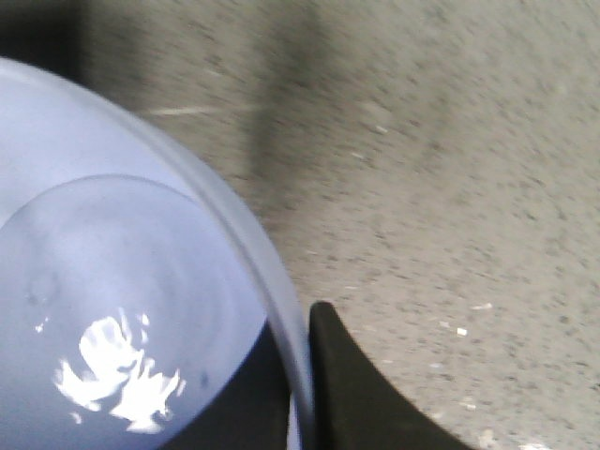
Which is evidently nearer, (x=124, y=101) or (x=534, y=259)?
(x=534, y=259)

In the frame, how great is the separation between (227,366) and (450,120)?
0.148m

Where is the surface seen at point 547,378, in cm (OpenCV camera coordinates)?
(10.8, 7.2, 20.5)

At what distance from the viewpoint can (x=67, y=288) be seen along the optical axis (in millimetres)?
142

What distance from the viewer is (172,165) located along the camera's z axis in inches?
5.18

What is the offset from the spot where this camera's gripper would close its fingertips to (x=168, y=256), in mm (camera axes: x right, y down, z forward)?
(-42, -19, 22)

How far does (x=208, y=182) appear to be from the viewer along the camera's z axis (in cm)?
13.6

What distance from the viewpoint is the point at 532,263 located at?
0.207 m

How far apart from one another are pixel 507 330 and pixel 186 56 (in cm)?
20.7

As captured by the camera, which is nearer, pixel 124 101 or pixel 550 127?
pixel 550 127

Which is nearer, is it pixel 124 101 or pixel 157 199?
pixel 157 199

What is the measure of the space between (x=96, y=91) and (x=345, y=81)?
0.447ft

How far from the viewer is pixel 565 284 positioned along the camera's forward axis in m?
0.204

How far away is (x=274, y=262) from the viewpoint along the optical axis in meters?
0.141

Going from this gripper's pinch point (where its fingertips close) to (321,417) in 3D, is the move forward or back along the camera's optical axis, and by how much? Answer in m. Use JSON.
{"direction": "back", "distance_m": 0.035}

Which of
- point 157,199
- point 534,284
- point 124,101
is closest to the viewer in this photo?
point 157,199

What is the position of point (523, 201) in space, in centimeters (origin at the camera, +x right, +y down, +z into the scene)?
(9.9, -0.6, 20.8)

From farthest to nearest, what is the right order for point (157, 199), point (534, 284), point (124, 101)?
point (124, 101) > point (534, 284) > point (157, 199)

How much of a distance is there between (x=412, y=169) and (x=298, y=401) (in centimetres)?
14.8

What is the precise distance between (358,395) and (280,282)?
0.055 meters

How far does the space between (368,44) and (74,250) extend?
0.526ft

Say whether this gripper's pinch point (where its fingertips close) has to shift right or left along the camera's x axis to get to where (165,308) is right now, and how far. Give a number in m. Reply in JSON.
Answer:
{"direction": "left", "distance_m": 0.043}

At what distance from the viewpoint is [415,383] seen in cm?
21.6

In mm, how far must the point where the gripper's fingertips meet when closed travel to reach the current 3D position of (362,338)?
111

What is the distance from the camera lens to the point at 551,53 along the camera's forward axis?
8.15 inches

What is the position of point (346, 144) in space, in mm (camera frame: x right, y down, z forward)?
(21, -34, 223)

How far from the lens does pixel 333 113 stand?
0.225 m
